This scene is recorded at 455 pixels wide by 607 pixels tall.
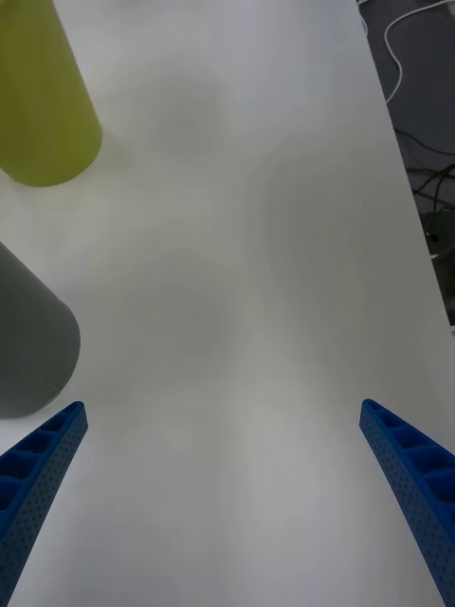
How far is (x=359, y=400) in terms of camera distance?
405 millimetres

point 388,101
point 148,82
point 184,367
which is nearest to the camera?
point 184,367

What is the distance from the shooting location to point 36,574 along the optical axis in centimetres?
37.2

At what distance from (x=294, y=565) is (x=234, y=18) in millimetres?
796

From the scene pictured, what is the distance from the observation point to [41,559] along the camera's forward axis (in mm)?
376

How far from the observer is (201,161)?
534mm

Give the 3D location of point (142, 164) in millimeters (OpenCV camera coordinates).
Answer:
(-121, -206, 541)

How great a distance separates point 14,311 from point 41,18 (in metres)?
0.305

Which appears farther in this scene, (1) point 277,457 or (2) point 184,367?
(2) point 184,367

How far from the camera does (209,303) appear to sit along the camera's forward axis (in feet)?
1.496

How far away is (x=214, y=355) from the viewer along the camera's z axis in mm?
434

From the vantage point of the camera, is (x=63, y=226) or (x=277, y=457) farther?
(x=63, y=226)

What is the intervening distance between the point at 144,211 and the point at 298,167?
0.727 ft

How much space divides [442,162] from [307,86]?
1.149 meters

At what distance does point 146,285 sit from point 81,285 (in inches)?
3.38

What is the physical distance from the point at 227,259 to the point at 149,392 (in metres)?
0.188

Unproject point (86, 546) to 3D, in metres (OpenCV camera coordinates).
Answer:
(-0.142, 0.246, 0.376)

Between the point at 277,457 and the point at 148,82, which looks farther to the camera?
the point at 148,82

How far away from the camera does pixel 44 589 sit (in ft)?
1.203

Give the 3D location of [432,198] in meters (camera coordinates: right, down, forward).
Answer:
(0.769, -0.398, 1.376)

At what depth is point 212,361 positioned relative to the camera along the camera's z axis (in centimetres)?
43.1

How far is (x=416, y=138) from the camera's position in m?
1.485

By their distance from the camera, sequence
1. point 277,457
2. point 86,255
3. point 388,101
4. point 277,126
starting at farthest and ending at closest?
point 388,101
point 277,126
point 86,255
point 277,457
